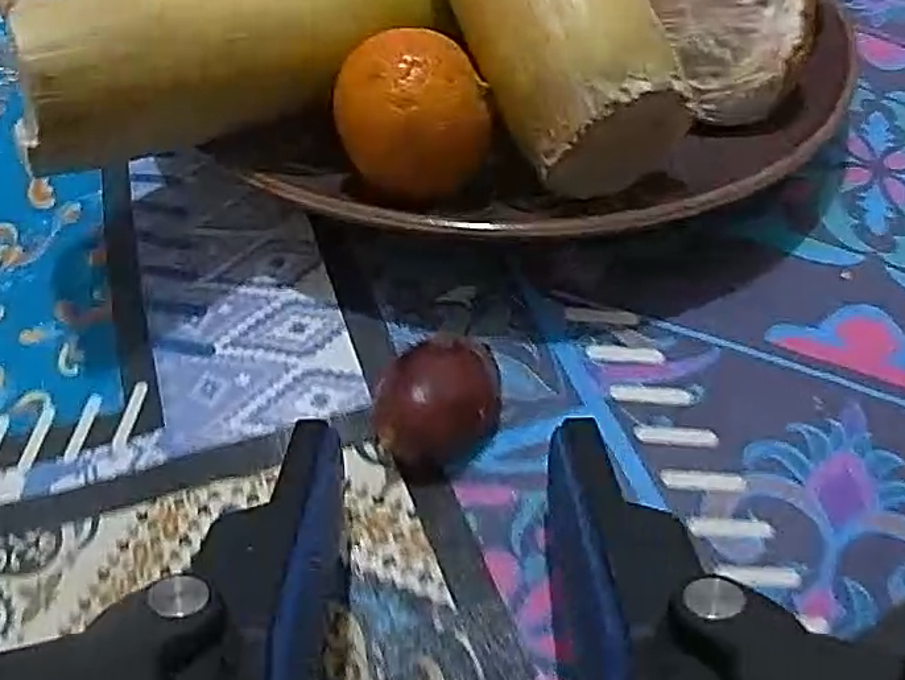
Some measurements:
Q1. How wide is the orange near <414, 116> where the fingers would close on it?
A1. 28 mm

